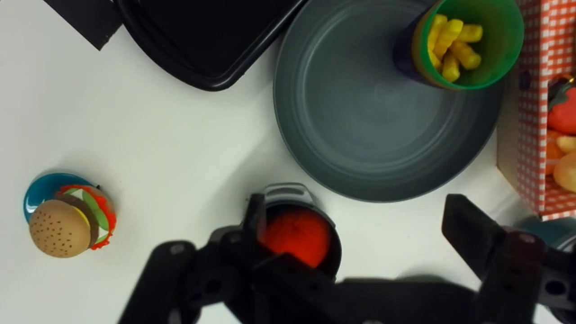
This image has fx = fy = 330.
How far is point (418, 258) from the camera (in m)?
0.45
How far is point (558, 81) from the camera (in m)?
0.38
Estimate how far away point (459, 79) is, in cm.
31.4
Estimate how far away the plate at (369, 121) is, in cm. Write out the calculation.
Physical size: about 25.7 cm
Opposite edges: (273, 101), (501, 101)
Size in pixels = 501 - 273 = 228 px
Depth = focal length * physical size / size in pixels = 330 * 25.7 / 228 = 37.2 cm
